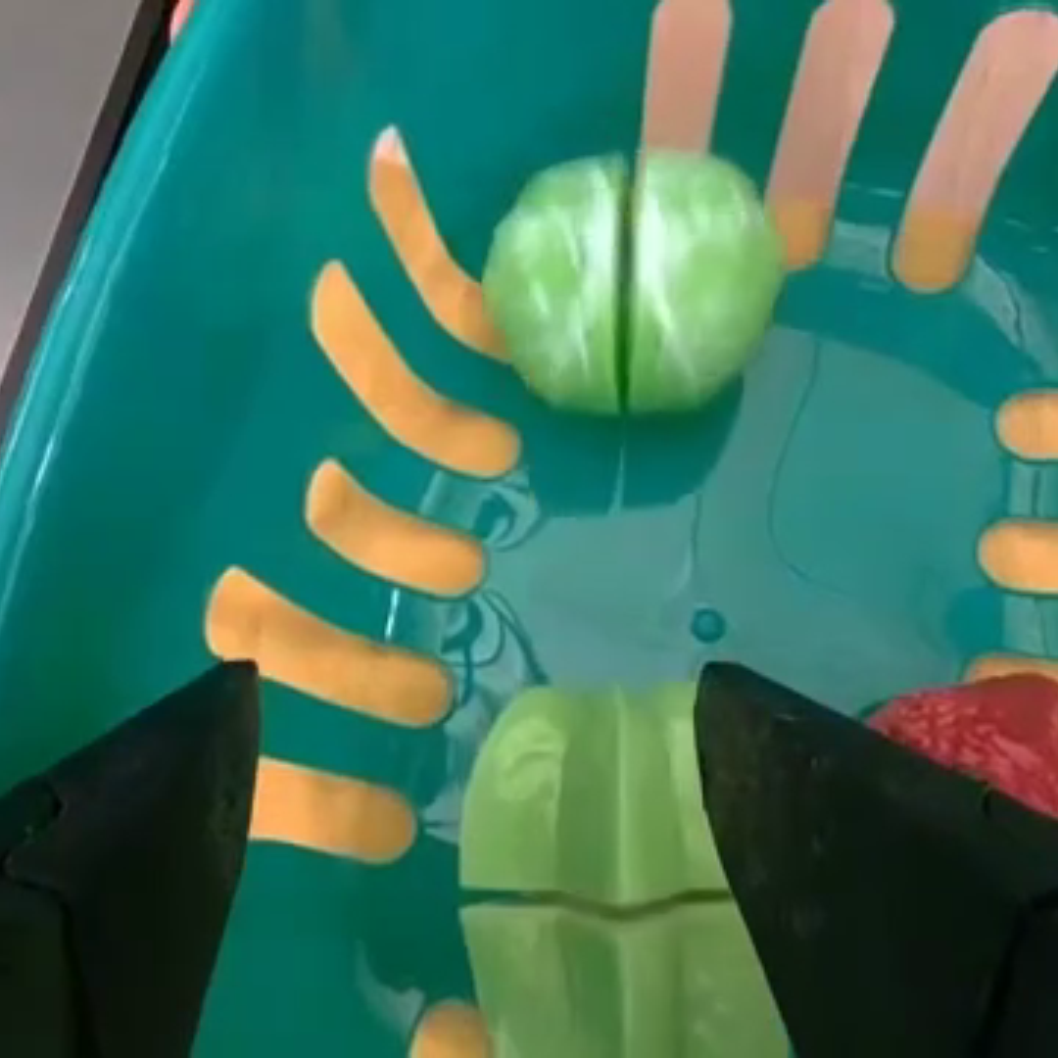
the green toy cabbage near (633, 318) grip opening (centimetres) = 5.1
